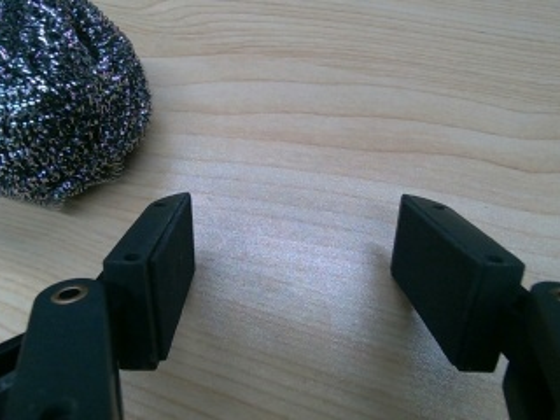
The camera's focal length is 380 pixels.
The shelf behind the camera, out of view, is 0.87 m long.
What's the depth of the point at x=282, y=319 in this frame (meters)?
0.101

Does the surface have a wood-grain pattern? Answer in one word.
Yes

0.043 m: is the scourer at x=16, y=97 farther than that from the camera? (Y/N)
Y.

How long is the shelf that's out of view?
0.87 m

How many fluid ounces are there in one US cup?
There are 8 US fluid ounces in one US cup.

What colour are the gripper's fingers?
The gripper's fingers are black.

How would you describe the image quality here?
A bit grainy and soft.

